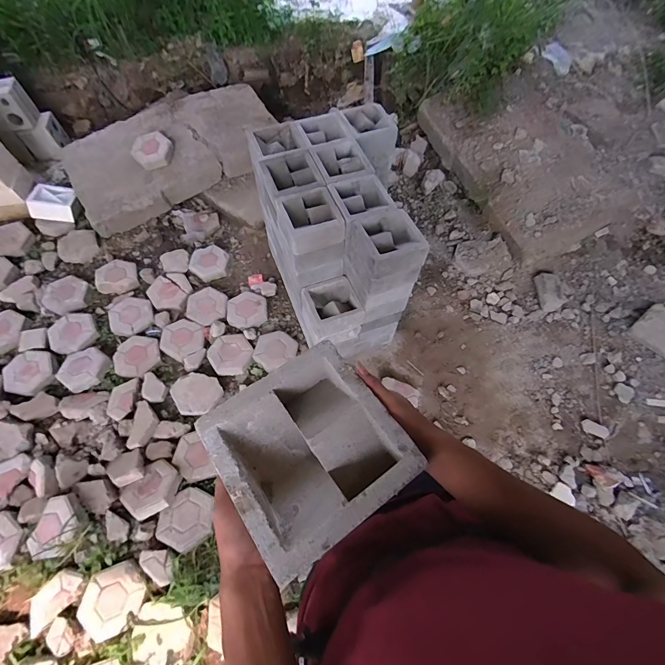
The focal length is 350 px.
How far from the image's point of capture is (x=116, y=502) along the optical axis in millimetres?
1327

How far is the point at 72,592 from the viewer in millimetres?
1181

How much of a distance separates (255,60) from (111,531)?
8.996ft

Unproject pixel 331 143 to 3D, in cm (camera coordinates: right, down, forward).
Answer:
(-0.3, -74.0, 138.3)

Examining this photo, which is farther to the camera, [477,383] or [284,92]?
[284,92]

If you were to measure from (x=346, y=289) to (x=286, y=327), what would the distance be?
1.584 feet

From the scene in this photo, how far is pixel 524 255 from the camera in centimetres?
187.8

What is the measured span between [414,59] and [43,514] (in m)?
2.90

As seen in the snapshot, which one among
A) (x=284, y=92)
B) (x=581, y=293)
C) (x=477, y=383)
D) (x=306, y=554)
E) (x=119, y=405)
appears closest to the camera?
(x=306, y=554)

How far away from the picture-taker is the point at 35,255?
1923mm

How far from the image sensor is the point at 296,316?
183.7cm

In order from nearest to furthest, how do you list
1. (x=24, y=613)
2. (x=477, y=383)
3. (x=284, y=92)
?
(x=24, y=613) < (x=477, y=383) < (x=284, y=92)

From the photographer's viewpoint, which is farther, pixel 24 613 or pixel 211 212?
pixel 211 212

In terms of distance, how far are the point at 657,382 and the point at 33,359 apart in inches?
115.81

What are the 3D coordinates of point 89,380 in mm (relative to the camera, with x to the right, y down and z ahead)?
(-1090, 216, 1583)

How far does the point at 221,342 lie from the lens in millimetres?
1706

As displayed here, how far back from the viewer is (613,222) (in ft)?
6.09

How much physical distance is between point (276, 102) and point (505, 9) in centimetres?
145.3

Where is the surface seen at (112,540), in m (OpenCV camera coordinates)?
(-0.791, 0.748, 1.266)

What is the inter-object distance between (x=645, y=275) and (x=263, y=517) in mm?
2357

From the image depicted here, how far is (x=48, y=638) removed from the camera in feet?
3.70

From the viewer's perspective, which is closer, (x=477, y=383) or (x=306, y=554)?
(x=306, y=554)

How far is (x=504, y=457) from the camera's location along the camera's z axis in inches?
61.05
